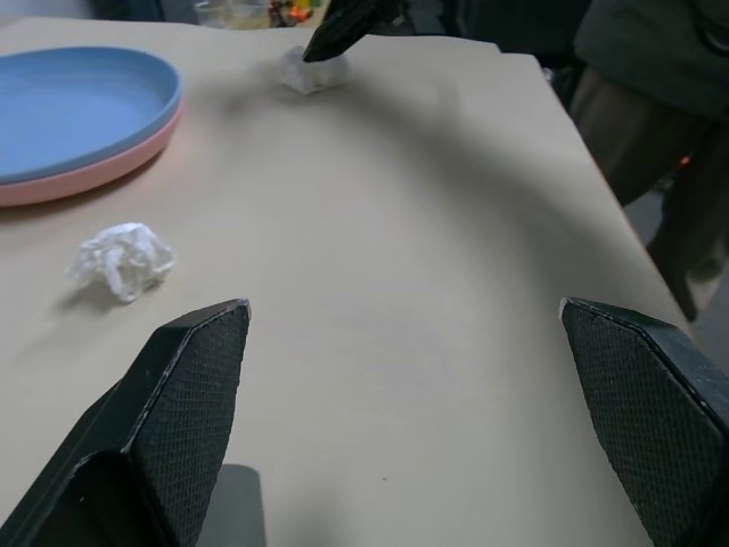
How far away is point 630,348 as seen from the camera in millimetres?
76

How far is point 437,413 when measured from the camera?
186 mm

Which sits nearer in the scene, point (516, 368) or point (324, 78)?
point (516, 368)

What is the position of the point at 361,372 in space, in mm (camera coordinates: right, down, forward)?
(-2, 43, 199)

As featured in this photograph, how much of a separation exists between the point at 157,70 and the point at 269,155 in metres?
0.128

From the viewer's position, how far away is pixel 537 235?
0.906 feet

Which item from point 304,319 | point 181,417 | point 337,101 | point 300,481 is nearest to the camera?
point 181,417

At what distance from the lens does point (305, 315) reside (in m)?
0.222

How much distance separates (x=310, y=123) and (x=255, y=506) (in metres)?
0.296

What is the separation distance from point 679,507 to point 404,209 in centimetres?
23.8

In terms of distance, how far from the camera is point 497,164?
33.4 cm

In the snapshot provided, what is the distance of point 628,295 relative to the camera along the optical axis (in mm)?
242

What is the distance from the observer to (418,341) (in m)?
0.213

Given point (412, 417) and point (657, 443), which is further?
point (412, 417)

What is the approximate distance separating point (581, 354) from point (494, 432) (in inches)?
3.88

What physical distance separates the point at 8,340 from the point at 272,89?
0.986 feet

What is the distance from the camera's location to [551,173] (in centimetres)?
33.0

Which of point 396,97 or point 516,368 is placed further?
point 396,97

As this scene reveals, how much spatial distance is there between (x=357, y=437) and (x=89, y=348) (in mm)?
131

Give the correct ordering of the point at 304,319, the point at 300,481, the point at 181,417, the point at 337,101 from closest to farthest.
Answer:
the point at 181,417, the point at 300,481, the point at 304,319, the point at 337,101

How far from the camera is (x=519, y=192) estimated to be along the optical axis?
31.0 cm

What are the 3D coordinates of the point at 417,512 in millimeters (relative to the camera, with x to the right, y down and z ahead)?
(18, 85, 158)

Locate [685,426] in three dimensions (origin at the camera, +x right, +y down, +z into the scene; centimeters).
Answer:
(4.4, 2.1, 6.2)
